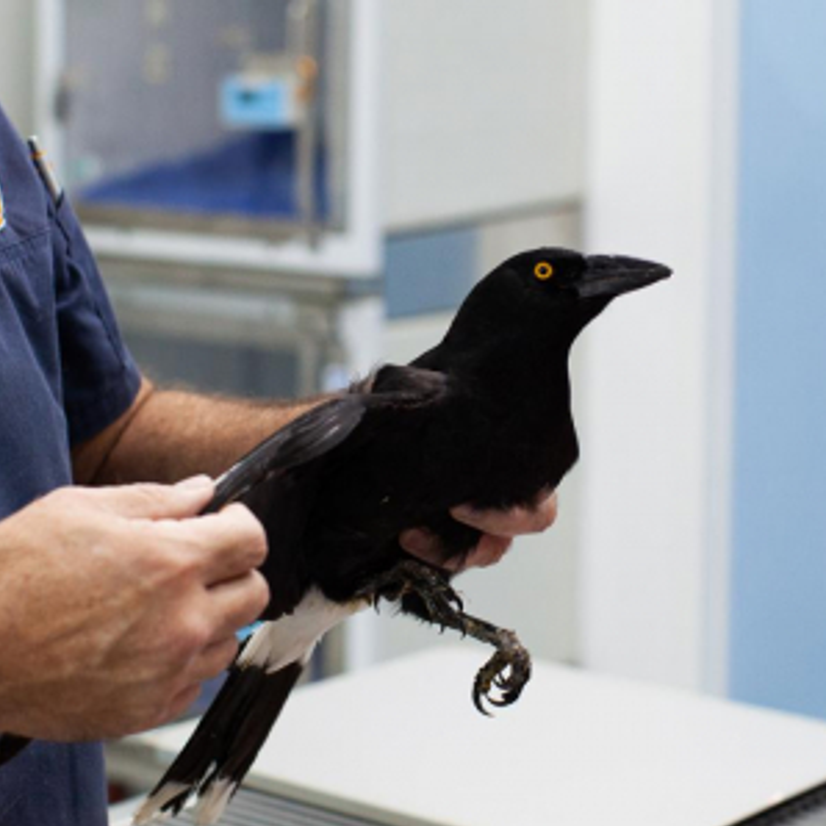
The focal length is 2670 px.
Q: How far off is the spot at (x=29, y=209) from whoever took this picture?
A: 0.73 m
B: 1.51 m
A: B
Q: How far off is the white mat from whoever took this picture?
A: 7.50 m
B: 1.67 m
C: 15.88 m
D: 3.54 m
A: B
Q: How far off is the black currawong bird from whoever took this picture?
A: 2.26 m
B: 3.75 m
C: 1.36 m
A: C
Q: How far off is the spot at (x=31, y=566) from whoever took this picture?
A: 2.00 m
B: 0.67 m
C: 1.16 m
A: C
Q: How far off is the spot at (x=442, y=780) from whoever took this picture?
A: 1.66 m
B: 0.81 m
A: A
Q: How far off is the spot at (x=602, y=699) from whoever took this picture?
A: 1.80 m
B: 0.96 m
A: A
